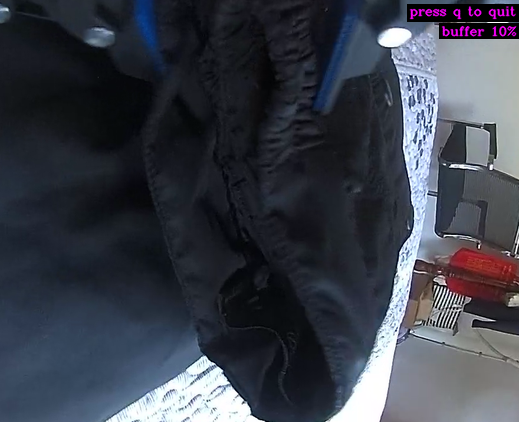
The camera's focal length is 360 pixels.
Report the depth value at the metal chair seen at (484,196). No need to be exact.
1693 mm.
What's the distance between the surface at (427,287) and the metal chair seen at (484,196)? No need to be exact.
877 mm.
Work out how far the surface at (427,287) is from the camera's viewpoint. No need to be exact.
2317 mm.
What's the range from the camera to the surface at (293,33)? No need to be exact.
89 mm.
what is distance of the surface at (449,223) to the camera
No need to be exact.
1884 mm.
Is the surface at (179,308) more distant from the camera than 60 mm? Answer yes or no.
Yes.
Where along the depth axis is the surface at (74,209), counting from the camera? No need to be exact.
92 mm.
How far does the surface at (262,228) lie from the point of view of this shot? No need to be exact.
105 mm.
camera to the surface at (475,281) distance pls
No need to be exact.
1977 mm.
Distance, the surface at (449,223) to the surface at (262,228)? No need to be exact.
2092 mm.
